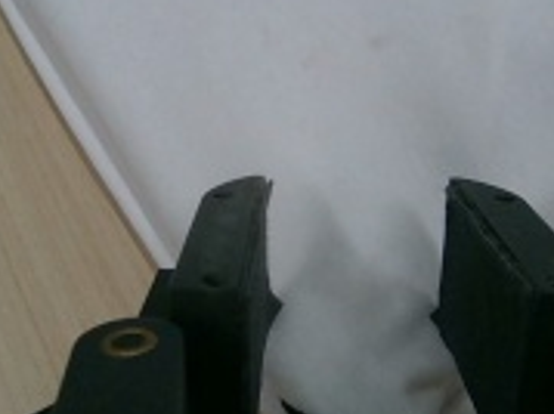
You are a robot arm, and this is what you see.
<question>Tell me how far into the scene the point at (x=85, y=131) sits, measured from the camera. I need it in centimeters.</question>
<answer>The point at (x=85, y=131) sits about 13.6 centimeters away.</answer>
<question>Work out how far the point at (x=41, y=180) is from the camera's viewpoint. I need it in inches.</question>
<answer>It's 5.2 inches away.</answer>
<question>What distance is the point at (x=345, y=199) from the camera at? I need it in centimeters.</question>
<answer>Looks like 10.9 centimeters.</answer>
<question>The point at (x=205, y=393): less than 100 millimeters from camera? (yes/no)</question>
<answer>Yes.</answer>
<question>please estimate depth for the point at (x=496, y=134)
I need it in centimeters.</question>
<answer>11.4 centimeters from the camera.</answer>
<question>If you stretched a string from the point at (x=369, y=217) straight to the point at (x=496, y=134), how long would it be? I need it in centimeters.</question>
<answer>It comes to 2.8 centimeters.</answer>
